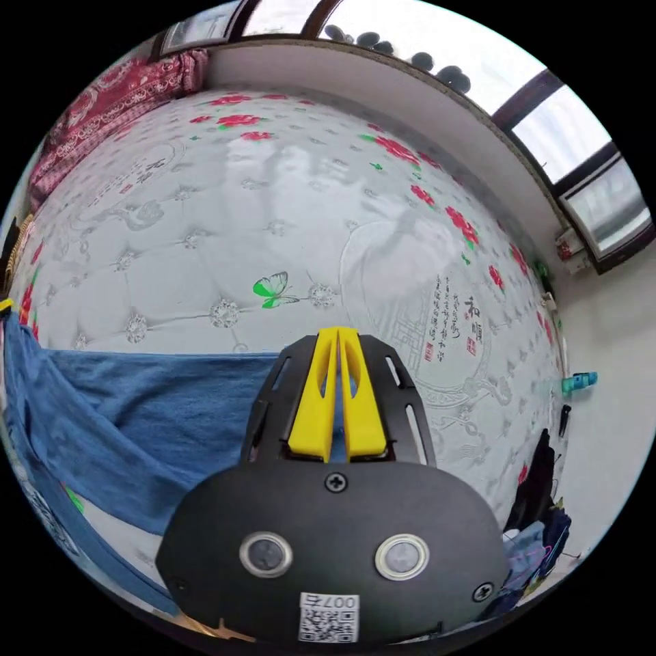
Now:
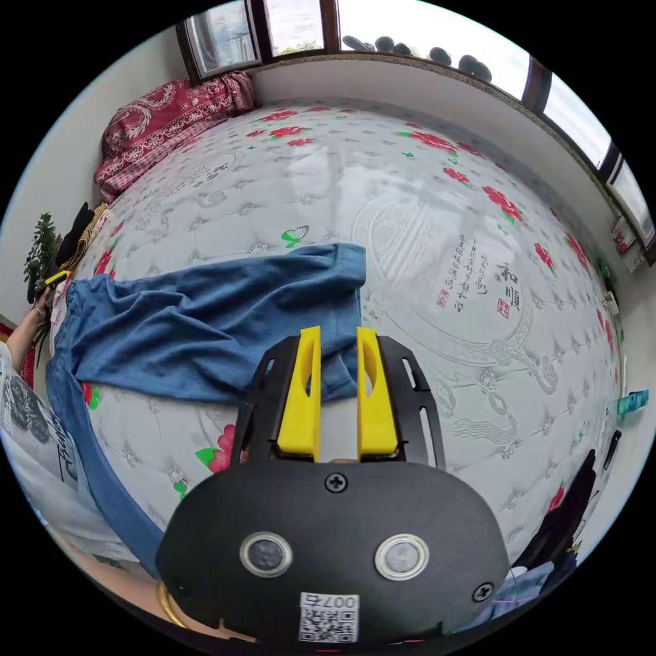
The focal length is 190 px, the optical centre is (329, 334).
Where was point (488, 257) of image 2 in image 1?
[458, 295]
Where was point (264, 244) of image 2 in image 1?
[232, 302]
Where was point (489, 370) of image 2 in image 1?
[464, 406]
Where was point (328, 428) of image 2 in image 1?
hidden
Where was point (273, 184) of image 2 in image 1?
[228, 199]
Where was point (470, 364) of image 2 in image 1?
[451, 406]
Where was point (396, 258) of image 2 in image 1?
[388, 314]
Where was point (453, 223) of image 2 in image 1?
[429, 260]
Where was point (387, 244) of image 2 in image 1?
[377, 296]
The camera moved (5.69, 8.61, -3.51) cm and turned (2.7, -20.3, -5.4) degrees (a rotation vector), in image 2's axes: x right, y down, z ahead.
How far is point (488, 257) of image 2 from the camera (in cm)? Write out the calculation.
In image 1: (458, 295)
Lens distortion: too large to triangulate
Depth: about 21.2 cm
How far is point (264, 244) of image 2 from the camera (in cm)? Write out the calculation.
In image 1: (232, 302)
Lens distortion: too large to triangulate
Depth: about 21.9 cm
